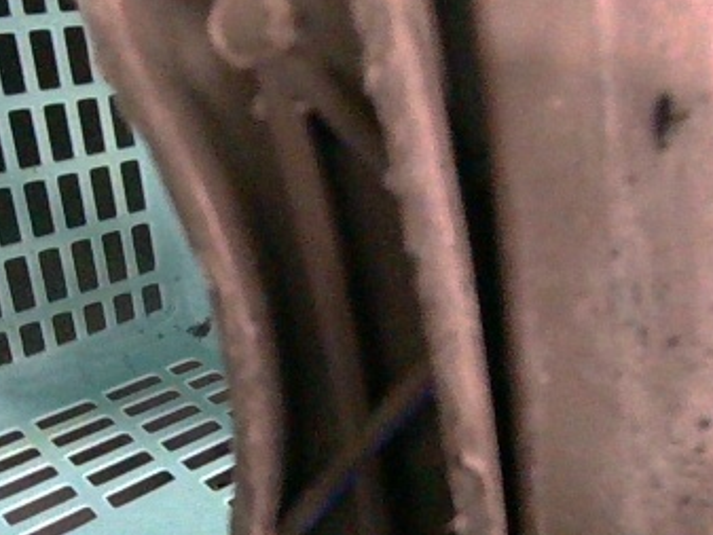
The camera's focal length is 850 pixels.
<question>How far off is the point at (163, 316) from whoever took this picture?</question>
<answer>about 365 millimeters</answer>
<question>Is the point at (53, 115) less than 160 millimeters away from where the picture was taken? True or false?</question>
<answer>false</answer>
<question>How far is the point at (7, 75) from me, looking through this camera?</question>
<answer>about 301 millimeters</answer>
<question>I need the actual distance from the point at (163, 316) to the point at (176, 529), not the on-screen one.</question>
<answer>about 123 millimeters</answer>
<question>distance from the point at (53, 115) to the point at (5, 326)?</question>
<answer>about 82 millimeters</answer>
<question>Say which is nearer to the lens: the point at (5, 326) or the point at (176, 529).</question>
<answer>the point at (176, 529)</answer>
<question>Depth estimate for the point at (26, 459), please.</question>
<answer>about 291 millimeters</answer>
